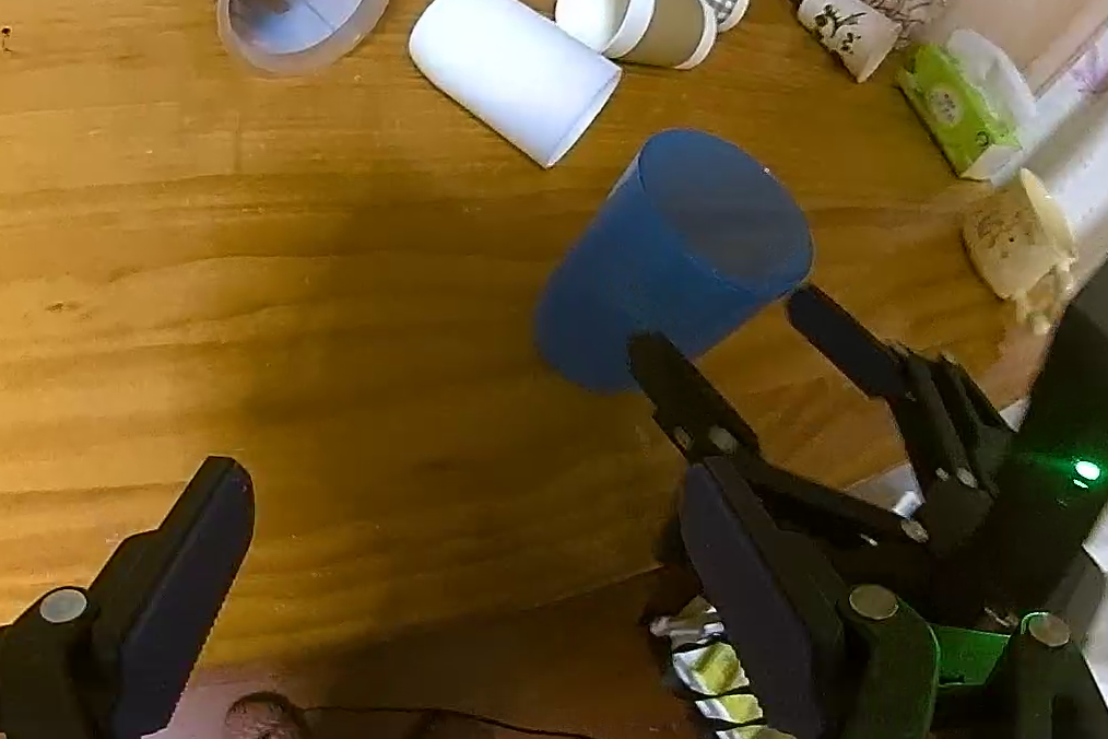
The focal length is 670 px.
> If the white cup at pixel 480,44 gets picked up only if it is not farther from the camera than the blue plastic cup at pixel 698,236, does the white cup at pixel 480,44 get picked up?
no
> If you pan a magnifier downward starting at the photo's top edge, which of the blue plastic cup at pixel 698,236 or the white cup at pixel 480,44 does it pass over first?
the white cup
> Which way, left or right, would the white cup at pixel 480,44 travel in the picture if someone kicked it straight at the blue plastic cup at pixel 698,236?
right
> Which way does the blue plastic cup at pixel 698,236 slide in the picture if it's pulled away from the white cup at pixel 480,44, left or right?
right
